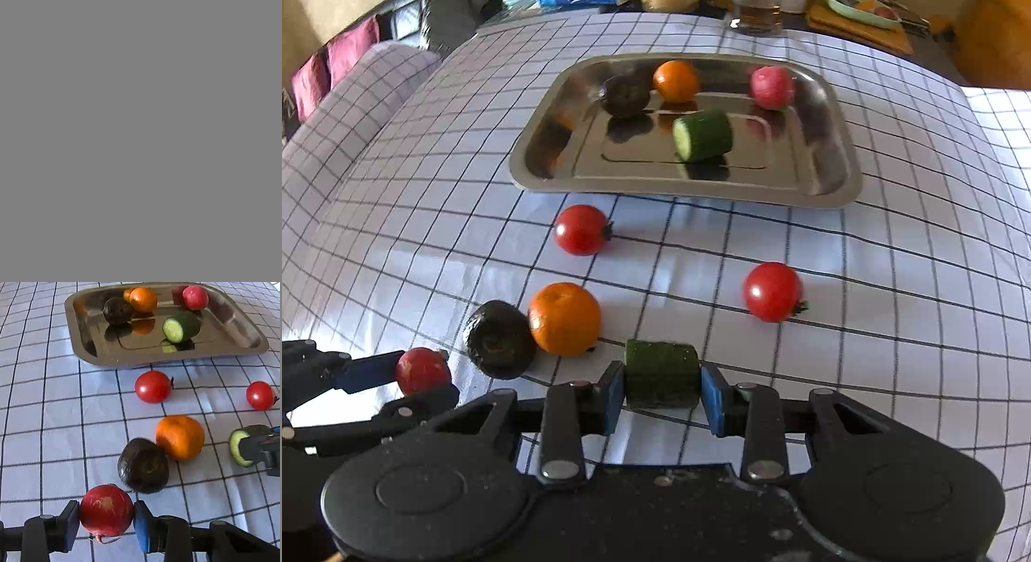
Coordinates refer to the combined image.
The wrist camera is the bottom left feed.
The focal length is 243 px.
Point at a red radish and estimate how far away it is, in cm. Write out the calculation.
Location: (106, 510)
Opposite edges: (86, 492), (125, 531)
Span in pixels = sqrt((125 - 86)**2 + (531 - 492)**2) = 55 px
Real span ~ 3.4 cm
Distance from the camera = focal length * real span / span in pixels = 243 * 3.4 / 55 = 15.0 cm
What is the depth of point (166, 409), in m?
0.241
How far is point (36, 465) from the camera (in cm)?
21.9
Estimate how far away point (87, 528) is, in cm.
14.6
